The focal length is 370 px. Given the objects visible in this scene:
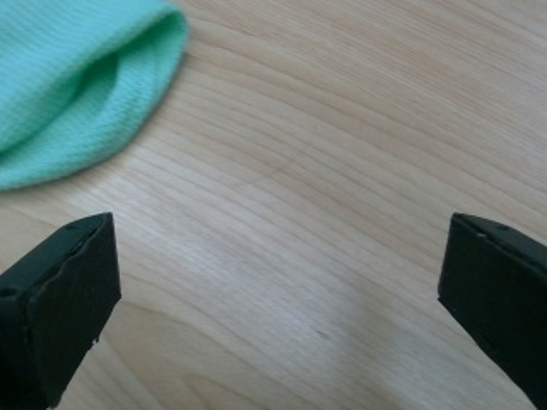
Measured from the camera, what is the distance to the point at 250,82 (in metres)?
0.160

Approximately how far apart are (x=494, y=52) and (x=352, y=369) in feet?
0.524

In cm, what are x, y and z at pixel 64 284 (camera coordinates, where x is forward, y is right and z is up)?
(6.4, -3.8, -1.4)

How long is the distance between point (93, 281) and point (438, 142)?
138 mm

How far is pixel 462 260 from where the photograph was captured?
0.285 ft

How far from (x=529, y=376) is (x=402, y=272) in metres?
0.062

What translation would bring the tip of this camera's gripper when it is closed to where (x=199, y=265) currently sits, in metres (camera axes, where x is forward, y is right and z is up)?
(0.013, -0.026, -0.014)

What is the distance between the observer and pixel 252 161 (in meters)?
0.144

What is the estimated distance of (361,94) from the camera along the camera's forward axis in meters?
0.163

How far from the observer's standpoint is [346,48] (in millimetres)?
174

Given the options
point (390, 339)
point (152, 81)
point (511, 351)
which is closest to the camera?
point (511, 351)

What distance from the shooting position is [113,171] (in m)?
0.137

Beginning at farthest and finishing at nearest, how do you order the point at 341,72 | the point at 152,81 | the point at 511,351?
the point at 341,72
the point at 152,81
the point at 511,351

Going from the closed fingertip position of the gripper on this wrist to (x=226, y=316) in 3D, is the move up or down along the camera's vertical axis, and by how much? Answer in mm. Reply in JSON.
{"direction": "down", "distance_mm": 30}

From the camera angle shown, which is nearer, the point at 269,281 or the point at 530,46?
the point at 269,281

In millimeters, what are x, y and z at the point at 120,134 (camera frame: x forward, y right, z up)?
(136, -58, 27)

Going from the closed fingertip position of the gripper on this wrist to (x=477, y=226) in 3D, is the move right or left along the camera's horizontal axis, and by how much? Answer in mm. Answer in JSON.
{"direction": "right", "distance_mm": 43}

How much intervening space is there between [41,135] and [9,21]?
4.7 centimetres

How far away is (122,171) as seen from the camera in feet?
0.450

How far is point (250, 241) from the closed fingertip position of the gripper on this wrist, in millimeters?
21

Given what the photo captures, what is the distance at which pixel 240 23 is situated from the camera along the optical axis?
0.175m

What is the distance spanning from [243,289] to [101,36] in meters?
0.106

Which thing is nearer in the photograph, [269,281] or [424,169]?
[269,281]

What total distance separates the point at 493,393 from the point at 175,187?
124 millimetres

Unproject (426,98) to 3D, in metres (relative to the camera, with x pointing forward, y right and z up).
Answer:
(0.166, 0.066, 0.046)

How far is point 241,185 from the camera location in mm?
139
